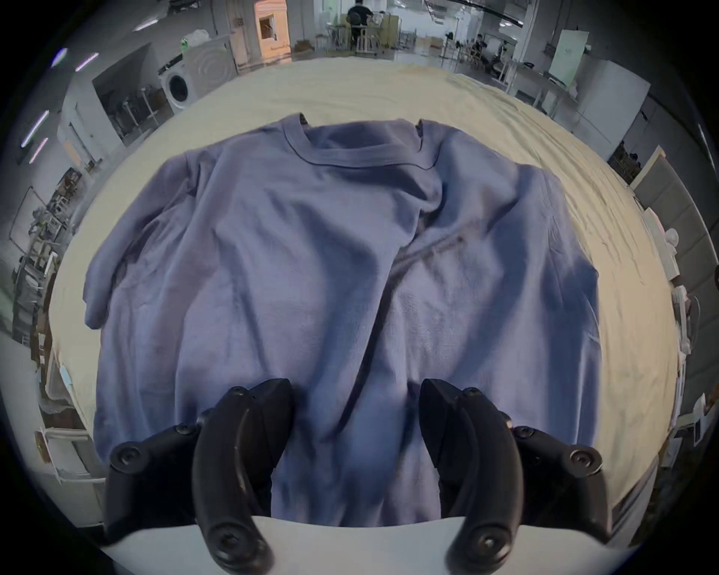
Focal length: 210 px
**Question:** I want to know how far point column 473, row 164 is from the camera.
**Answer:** ~14.0 centimeters

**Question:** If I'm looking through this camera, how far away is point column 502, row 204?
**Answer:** ~13.4 centimeters

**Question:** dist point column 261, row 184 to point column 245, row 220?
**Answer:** ~4.2 centimeters

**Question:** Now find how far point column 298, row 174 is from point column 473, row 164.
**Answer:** ~15.6 centimeters

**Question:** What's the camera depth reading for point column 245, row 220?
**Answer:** ~15.8 centimeters

